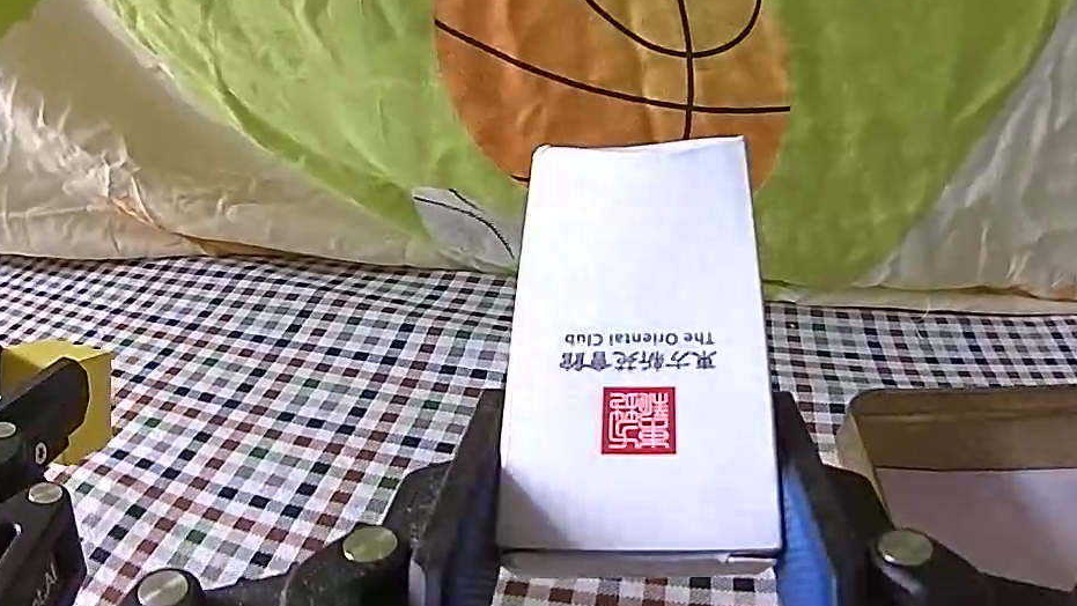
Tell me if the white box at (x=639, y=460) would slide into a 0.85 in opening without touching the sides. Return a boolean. false
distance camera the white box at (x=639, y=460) 9.8 cm
